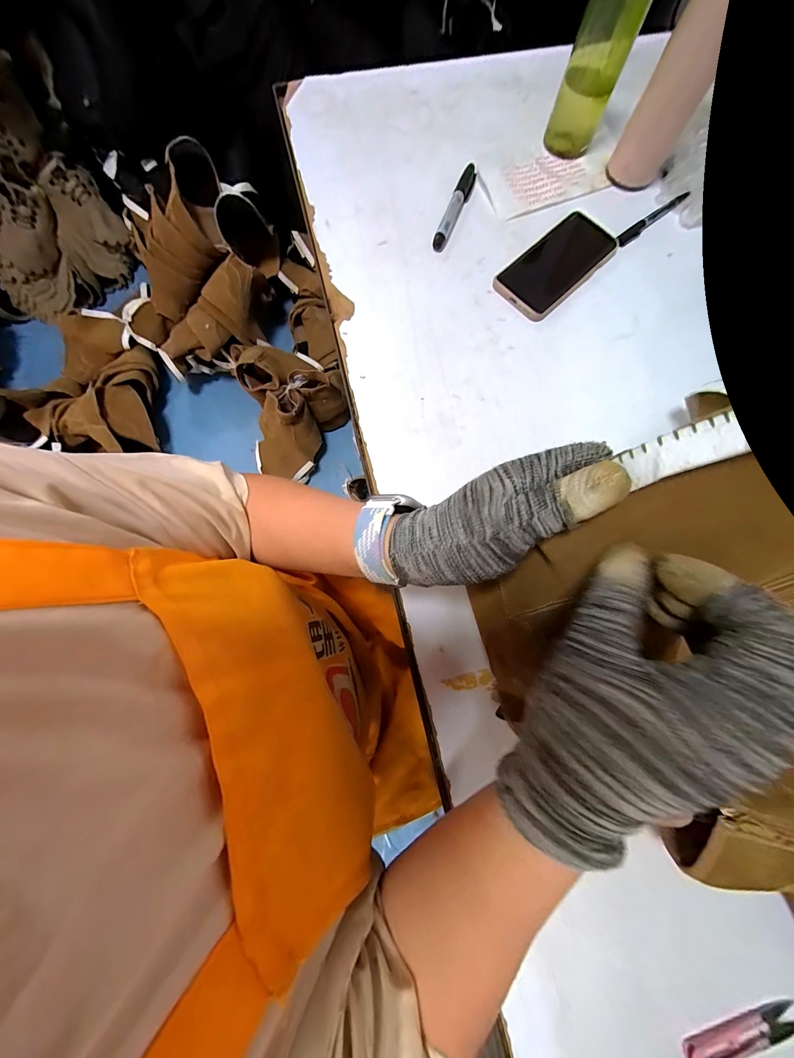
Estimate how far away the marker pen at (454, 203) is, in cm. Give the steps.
Opposite edges: (475, 165), (434, 251)
Real size across the view ~ 12.4 cm
Apparent size = sqrt((475 - 434)**2 + (251 - 165)**2) = 95 px
Focal length ~ 350 px
Distance = focal length * real size / apparent size = 350 * 12.4 / 95 = 45.7 cm
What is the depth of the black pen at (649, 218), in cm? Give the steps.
Opposite edges: (617, 243), (689, 192)
Real size across the view ~ 11.8 cm
Apparent size = sqrt((689 - 617)**2 + (243 - 192)**2) = 88 px
Distance = focal length * real size / apparent size = 350 * 11.8 / 88 = 46.9 cm
